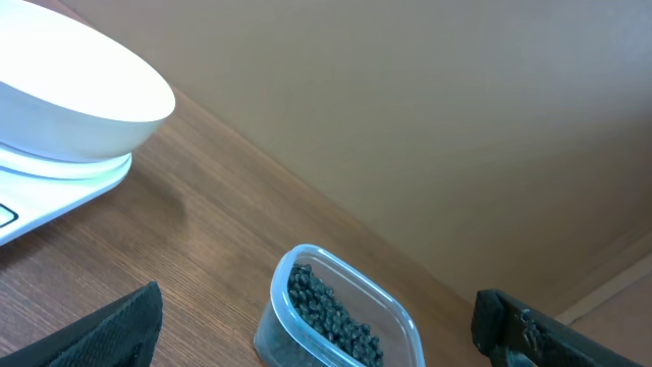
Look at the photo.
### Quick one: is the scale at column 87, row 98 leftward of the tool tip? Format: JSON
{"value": true}

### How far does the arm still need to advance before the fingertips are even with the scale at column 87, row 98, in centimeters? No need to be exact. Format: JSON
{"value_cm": 27}

